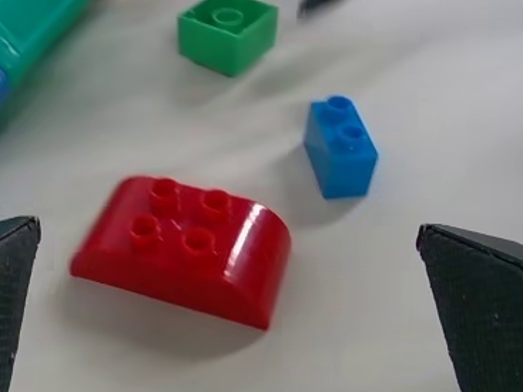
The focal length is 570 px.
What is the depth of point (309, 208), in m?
0.178
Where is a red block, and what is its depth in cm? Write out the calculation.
Pixel: (184, 248)
Edges: (98, 219), (283, 272)
Span in the image = sqrt((283 - 98)^2 + (272 - 219)^2) = 192 px
Physical span: about 5.6 cm
Depth = focal length * physical span / span in the image = 570 * 5.6 / 192 = 16.6 cm
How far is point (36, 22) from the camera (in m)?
0.217
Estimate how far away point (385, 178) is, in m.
0.185
